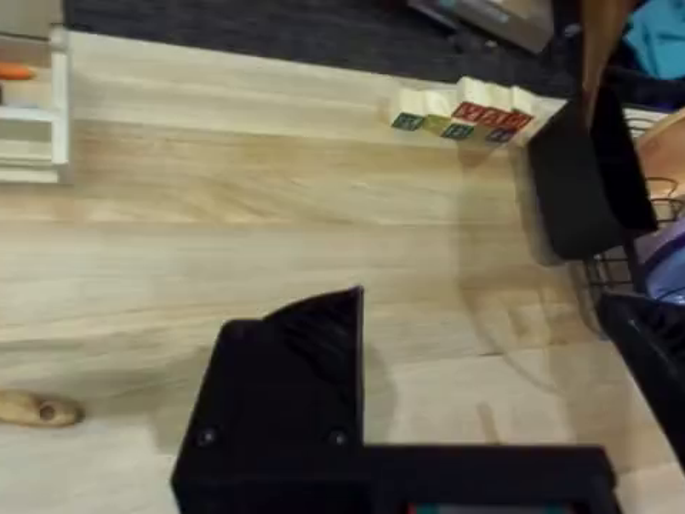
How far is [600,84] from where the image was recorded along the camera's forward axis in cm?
50.8

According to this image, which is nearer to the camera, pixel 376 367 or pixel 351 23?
pixel 376 367

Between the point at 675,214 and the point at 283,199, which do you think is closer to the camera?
the point at 283,199

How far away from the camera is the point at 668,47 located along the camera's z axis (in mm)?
1890

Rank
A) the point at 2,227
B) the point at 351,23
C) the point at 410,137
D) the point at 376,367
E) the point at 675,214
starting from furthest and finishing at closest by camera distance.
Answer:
the point at 351,23, the point at 675,214, the point at 410,137, the point at 376,367, the point at 2,227

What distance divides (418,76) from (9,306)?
1.64 metres

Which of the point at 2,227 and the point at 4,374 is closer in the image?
the point at 4,374

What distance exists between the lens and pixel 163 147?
1.524 feet

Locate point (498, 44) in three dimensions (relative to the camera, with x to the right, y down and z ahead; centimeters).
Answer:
(60.8, -82.3, 200.0)

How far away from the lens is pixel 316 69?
0.55m

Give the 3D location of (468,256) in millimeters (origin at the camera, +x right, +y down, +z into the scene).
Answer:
(133, -1, 540)

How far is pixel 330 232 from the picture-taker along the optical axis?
0.49 meters

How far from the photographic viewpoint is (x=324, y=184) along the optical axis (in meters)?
0.51

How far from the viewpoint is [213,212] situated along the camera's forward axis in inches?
18.14

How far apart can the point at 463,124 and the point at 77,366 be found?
43.0 centimetres

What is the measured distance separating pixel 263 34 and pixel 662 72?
4.679 feet

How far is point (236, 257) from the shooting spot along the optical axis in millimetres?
454

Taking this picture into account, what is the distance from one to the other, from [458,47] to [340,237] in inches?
65.62

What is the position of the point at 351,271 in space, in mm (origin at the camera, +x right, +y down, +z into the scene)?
(9, 14, 488)

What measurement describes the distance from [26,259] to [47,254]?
1.4cm

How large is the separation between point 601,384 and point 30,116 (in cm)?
58.2

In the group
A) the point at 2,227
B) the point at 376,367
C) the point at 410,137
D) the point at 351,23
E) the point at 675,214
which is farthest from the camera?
the point at 351,23

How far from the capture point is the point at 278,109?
51.8cm
